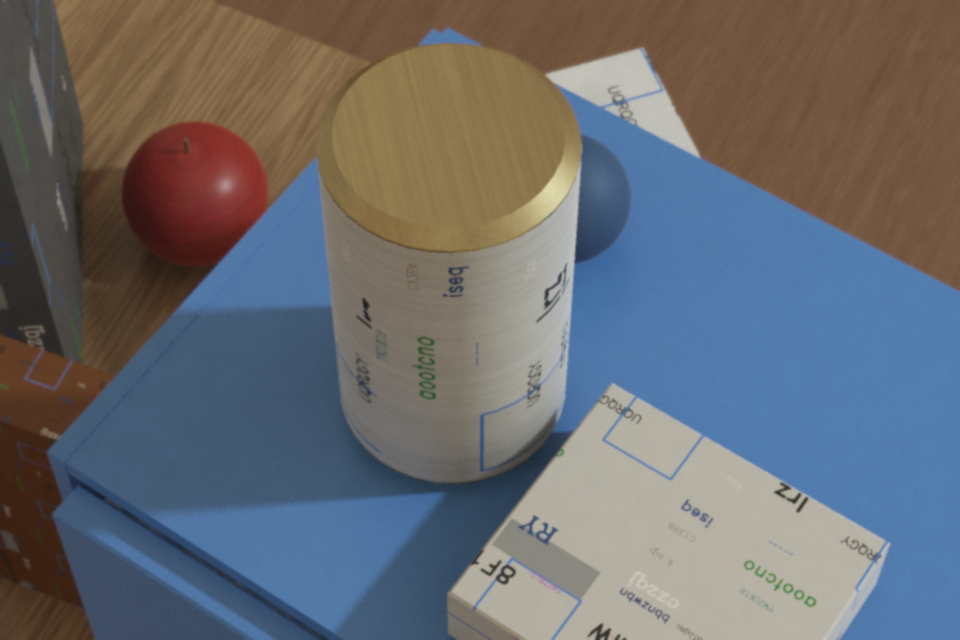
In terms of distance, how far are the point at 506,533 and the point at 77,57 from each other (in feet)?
2.427

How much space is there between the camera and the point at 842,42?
6.806 ft

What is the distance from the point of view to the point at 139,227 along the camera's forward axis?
111.6 centimetres

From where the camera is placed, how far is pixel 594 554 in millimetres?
567

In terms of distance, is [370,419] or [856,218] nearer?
[370,419]

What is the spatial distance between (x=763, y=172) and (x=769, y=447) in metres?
1.392

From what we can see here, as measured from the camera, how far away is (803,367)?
0.631 metres

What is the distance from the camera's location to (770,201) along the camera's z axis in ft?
2.184

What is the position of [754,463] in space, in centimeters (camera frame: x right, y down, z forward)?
(7.9, 4.1, 61.3)

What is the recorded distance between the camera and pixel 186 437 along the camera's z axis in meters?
0.617

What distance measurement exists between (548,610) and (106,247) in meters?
0.654

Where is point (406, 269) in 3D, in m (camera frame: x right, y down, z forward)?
(-0.018, -0.012, 0.519)

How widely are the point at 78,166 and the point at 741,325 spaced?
61.8cm

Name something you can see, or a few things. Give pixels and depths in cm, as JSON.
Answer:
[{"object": "box", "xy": [663, 545], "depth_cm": 56.9}]

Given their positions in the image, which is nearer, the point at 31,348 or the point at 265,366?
the point at 265,366

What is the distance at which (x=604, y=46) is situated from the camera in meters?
2.071

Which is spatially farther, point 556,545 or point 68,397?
point 68,397

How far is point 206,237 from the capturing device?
1108 mm
